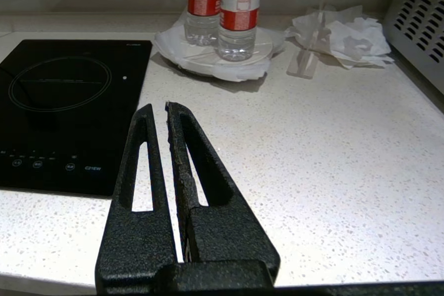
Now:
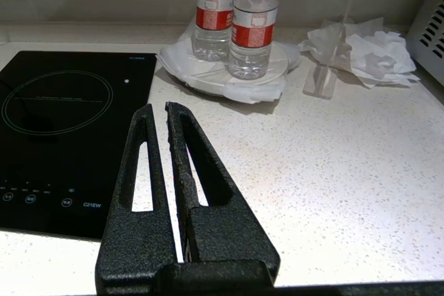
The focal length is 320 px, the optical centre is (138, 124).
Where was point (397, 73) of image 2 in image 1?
[373, 55]
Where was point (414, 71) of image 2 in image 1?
[389, 53]
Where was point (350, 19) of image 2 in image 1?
[331, 6]
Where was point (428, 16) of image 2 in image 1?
[401, 2]
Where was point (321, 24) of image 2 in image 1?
[305, 12]
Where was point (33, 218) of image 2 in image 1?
[41, 179]
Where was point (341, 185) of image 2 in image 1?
[316, 150]
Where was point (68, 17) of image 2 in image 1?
[68, 8]
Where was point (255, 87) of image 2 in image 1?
[242, 66]
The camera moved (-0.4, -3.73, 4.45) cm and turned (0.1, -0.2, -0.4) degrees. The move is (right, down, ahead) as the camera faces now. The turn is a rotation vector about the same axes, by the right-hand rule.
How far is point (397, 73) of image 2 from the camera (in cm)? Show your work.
Match in image 1: (373, 55)
Lens distortion: small
Corrected for the turn = (373, 55) rotated by (-0.1, 0.2, 0.4) degrees = (375, 57)
Parallax in x = 375 - 397 = -22 px
Pixels from centre = 375 - 138 = 237 px
Depth = (focal length * move right - pixels from centre * move ahead) / parallax = (320 * (-0.4) - 237 * 4.45) / (-22) = (-128 - 1054.65) / (-22) = -1182.65 / (-22) = 53.8 cm
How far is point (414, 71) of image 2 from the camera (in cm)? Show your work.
Match in image 1: (389, 53)
Lens distortion: too large to triangulate
Depth ≈ 56.2 cm
